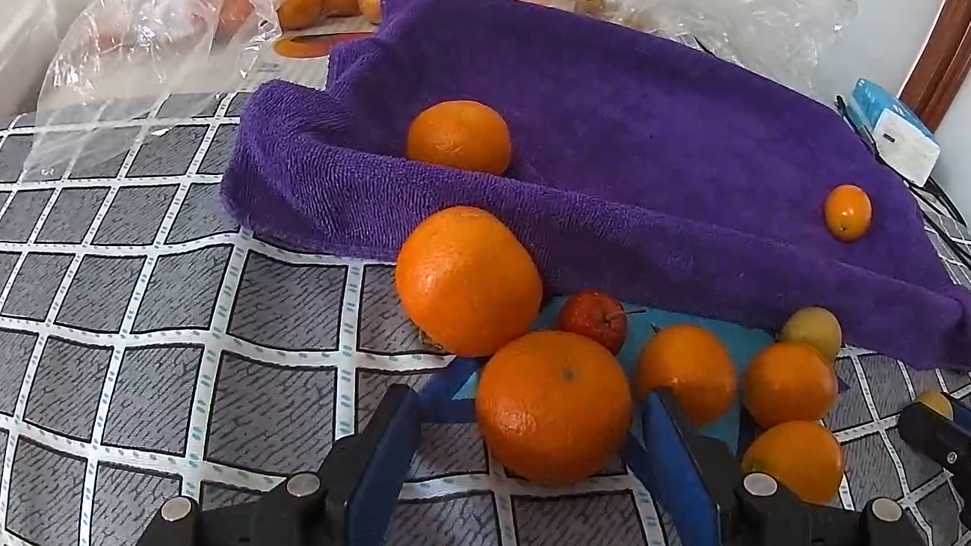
Confirm or deny: the large orange is wider than 0.9 inches. Write 1 for yes and 0 for no.
1

Tell me the distance between the large orange located at (552,416) and the small red fruit located at (593,319).
1.6 inches.

hey which is further back, the small red fruit or the large orange
The small red fruit.

